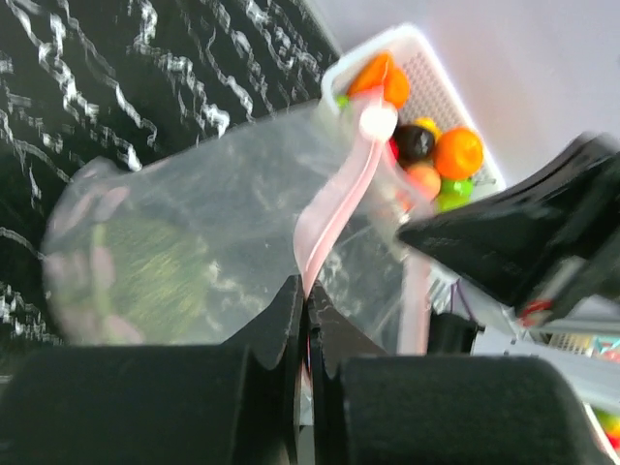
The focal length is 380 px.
closer one (point (x=232, y=209), point (x=0, y=149)) ... point (x=0, y=149)
3D distance between point (x=208, y=158) and point (x=87, y=207) (centimeters) ... 15.4
point (x=492, y=42) depth (from camera) (centimeters) ... 54.8
camera-to-point (x=323, y=329) distance (centimeters) ... 9.0
point (x=87, y=207) depth from viewpoint (centimeters) ... 40.2
true distance point (x=116, y=168) to point (x=323, y=329) (centimeters) ... 41.5
